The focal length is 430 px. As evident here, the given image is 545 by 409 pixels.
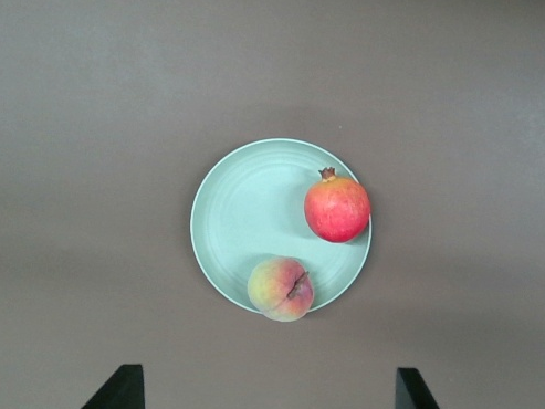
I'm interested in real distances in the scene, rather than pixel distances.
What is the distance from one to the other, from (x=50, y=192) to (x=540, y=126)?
635mm

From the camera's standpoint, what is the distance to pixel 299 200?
54.7 centimetres

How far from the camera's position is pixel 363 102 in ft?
1.74

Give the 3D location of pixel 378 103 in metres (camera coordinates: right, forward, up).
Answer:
(0.132, 0.529, 0.126)

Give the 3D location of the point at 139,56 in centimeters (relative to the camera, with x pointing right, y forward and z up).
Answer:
(-16.3, 54.7, 18.2)

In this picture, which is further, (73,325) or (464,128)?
(73,325)

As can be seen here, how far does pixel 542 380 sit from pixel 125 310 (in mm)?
583

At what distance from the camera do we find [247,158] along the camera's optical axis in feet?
1.78

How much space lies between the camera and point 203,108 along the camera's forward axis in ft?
1.80

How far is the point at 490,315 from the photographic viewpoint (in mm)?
549

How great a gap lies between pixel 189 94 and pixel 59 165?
0.20 metres

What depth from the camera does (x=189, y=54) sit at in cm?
54.1

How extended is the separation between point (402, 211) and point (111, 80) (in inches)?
15.93

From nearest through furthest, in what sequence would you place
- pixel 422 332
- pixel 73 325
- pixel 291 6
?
pixel 291 6 < pixel 422 332 < pixel 73 325

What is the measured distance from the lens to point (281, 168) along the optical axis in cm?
54.5

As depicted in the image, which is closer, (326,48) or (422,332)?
(326,48)

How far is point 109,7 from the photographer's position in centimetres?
54.2

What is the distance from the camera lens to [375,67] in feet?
1.72

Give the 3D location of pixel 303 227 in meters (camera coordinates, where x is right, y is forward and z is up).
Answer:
(0.041, 0.550, -0.029)

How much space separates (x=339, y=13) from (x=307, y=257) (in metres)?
0.30

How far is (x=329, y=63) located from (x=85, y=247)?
39.8 cm

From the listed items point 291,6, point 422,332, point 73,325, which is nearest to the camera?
point 291,6

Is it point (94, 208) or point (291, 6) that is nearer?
point (291, 6)
